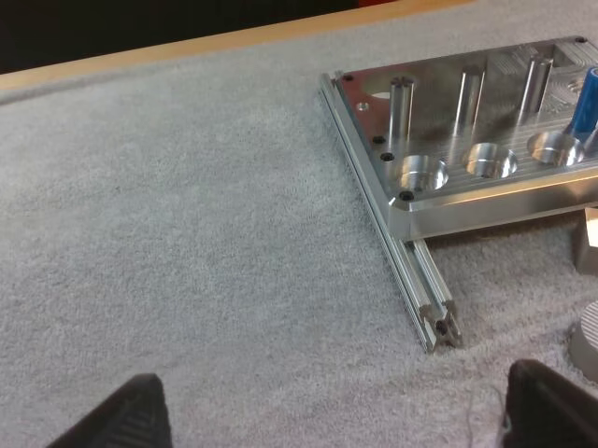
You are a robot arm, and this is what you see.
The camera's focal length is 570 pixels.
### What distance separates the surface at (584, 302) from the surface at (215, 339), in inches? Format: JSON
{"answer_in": 10.0}

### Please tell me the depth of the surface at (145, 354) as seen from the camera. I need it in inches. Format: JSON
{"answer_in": 15.1}

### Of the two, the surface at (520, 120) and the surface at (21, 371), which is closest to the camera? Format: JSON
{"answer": "surface at (21, 371)"}

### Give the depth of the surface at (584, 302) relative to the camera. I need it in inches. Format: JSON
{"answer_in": 15.5}

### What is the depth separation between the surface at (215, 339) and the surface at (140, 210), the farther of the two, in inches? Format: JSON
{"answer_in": 3.8}

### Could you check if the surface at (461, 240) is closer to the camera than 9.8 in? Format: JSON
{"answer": false}

